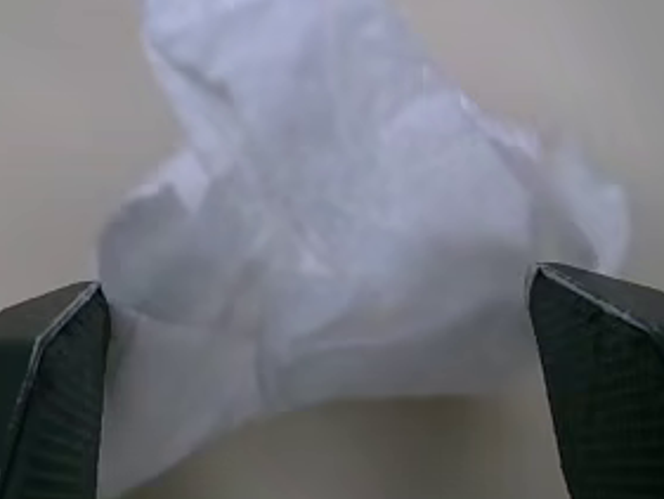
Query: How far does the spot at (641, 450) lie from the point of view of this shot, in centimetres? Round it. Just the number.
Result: 8
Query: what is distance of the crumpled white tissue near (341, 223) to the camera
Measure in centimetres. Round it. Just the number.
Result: 10
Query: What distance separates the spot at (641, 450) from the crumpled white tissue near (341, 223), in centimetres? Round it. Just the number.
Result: 4
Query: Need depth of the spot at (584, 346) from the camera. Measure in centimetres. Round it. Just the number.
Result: 9
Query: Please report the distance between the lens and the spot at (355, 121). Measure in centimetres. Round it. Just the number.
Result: 10
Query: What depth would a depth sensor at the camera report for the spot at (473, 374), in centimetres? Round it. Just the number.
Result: 11
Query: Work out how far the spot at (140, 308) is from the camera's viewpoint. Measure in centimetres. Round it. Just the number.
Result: 10
